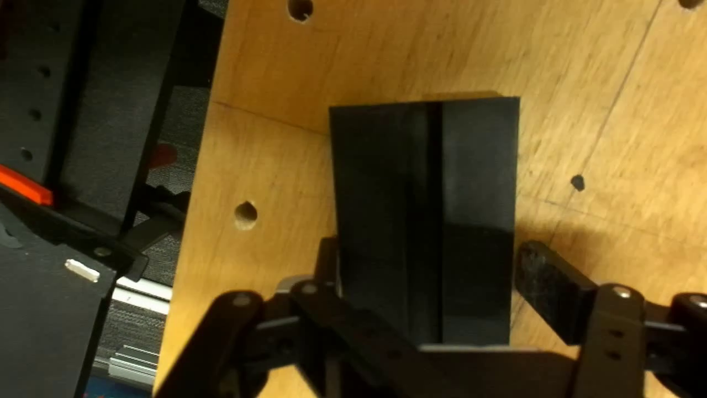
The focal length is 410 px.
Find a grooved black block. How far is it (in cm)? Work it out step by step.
Location: (426, 153)
Endpoints: (338, 226), (513, 220)
Span in the image = sqrt((513 - 338)^2 + (226 - 220)^2) = 175 px
True span ≈ 6.2 cm
Distance from the camera = focal length * true span / span in the image = 410 * 6.2 / 175 = 14.5 cm
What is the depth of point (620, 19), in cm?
13.9
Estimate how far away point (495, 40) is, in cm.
14.3
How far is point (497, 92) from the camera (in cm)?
14.8
